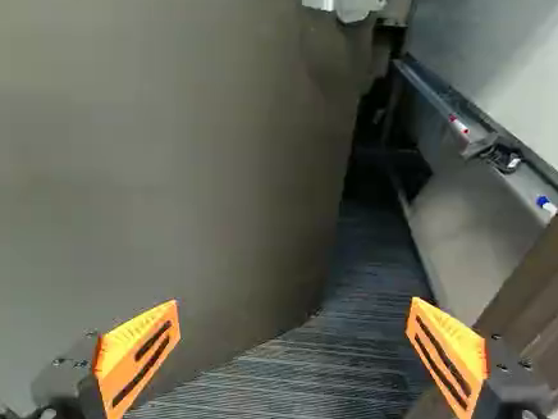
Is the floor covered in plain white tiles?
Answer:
No, the floor is dark with a pattern of thin streaks.
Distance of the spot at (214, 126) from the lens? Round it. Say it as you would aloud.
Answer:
fifty-nine centimetres
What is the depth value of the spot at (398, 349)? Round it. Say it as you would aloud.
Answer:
one hundred seven centimetres
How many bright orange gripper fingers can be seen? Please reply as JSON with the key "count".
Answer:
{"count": 2}
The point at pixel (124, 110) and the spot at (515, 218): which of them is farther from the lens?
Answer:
the spot at (515, 218)
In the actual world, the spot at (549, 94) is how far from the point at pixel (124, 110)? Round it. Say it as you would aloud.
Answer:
ninety-two centimetres
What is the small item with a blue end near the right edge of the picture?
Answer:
It looks like a whiteboard marker with a blue cap.
